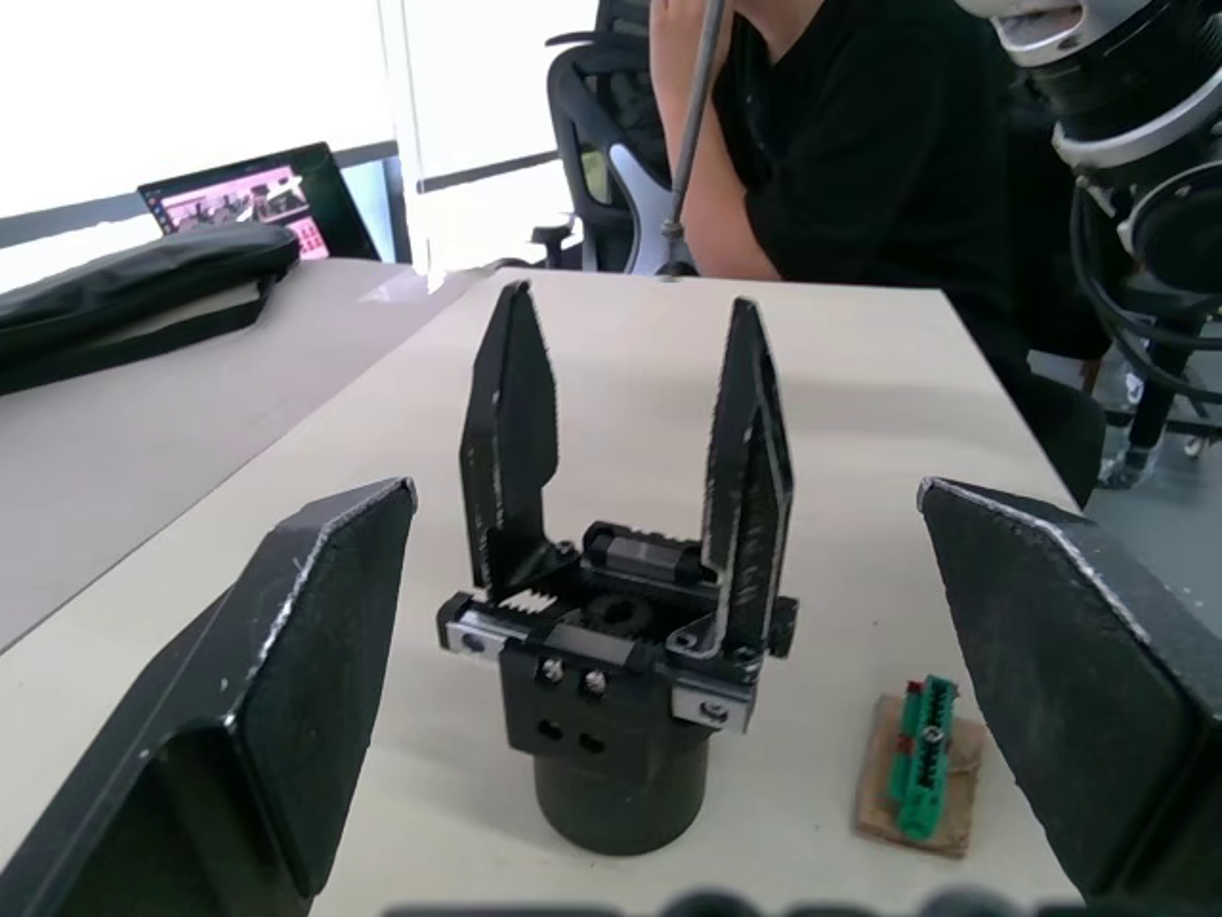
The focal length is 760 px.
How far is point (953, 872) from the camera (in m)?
0.186
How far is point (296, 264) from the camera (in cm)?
72.1
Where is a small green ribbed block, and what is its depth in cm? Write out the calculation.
Position in the image: (919, 768)
Edge pixels: (896, 755), (947, 760)
Size in pixels = sqrt((947 - 896)^2 + (760 - 755)^2) = 51 px
Actual size ≈ 1.3 cm
Distance = focal length * actual size / size in pixels = 760 * 1.3 / 51 = 19.4 cm
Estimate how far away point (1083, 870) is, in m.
0.068
